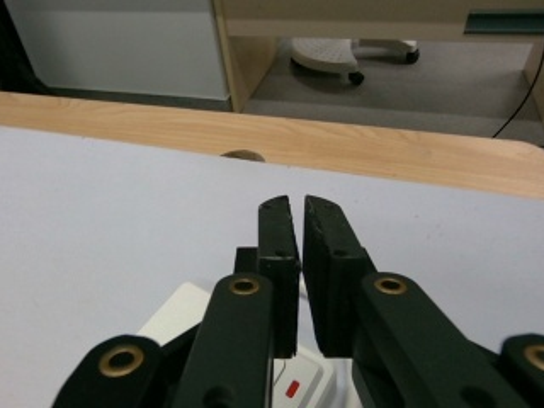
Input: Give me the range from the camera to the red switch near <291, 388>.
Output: 5.7 in
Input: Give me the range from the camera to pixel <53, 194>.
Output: 11.2 in
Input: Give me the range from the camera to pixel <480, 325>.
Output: 7.2 in
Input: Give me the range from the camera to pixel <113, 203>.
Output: 10.8 in
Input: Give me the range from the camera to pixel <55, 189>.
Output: 11.4 in
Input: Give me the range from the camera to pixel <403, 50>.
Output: 71.0 in
